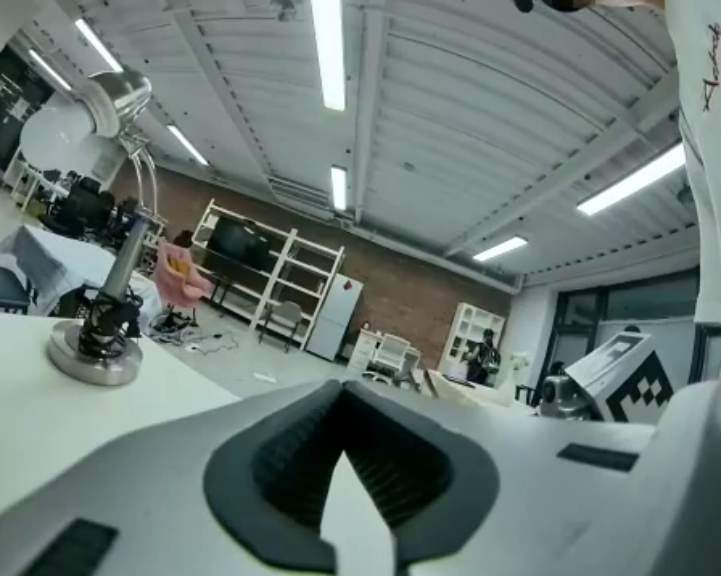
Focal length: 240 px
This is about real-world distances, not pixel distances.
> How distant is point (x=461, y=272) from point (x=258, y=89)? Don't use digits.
four hundred fifty centimetres
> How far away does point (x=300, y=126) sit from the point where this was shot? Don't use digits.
two hundred sixty-three centimetres
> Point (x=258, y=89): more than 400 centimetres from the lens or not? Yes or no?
no
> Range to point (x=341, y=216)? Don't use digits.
four hundred forty centimetres
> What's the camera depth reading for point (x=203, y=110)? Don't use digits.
two hundred sixty-two centimetres
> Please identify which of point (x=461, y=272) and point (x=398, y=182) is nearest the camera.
point (x=398, y=182)
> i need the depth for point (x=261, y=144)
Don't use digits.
three hundred thirty centimetres
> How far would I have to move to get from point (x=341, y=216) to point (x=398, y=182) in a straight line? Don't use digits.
one hundred fifty centimetres
